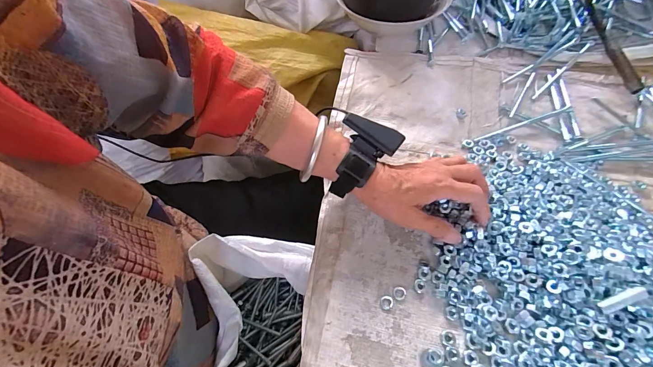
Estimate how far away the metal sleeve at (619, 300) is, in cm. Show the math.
Opposite edges: (600, 308), (646, 289)
Physical size ≈ 4.6 cm
Size in pixels = √((646 − 600)² + (308 − 289)²) = 50 px
Focal length ≈ 330 px
Distance = focal length × physical size ÷ size in pixels = 330 × 4.6 ÷ 50 = 30.4 cm
